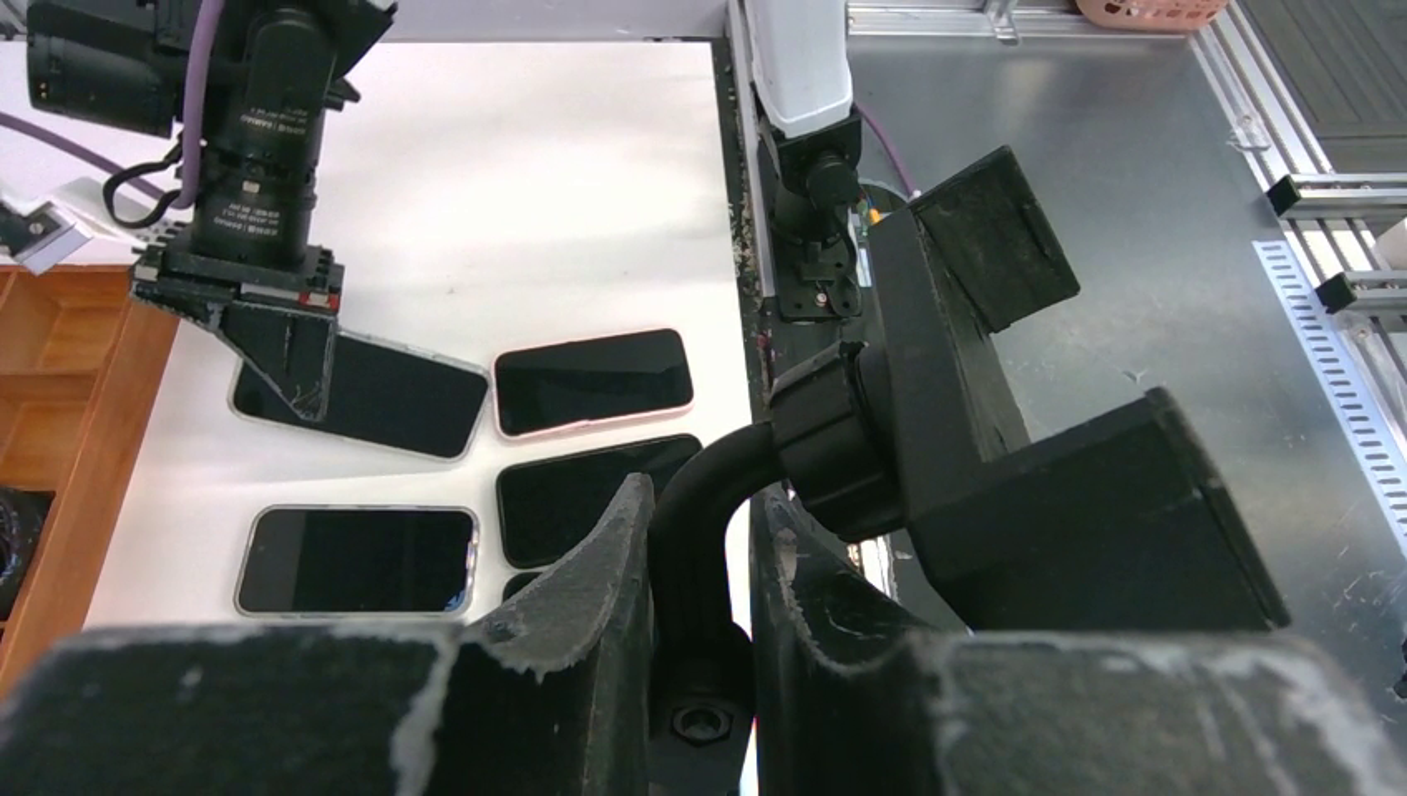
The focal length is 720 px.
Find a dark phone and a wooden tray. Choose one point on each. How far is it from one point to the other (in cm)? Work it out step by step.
Dark phone: pixel (407, 398), depth ≈ 52.8 cm
Wooden tray: pixel (85, 344), depth ≈ 54.0 cm
Gap across the image ≈ 25.5 cm
Depth gap = 54.0 − 52.8 = 1.2 cm
Total distance = √(gap across the image² + depth gap²) = √(25.5² + 1.2²) = 25.5 cm
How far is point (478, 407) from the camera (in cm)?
53.7
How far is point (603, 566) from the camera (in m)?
0.095
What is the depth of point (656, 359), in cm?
56.1
